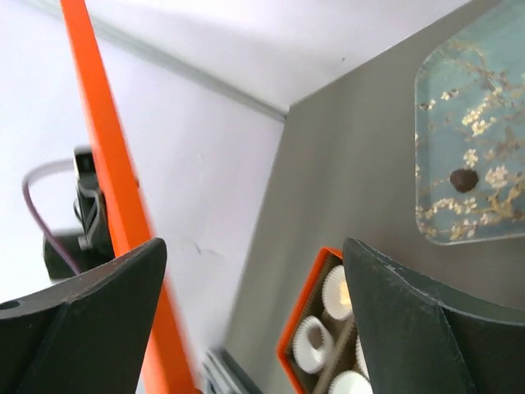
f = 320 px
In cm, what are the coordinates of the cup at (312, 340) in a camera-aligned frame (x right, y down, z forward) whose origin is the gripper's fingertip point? (8.4, 20.2, 35.8)
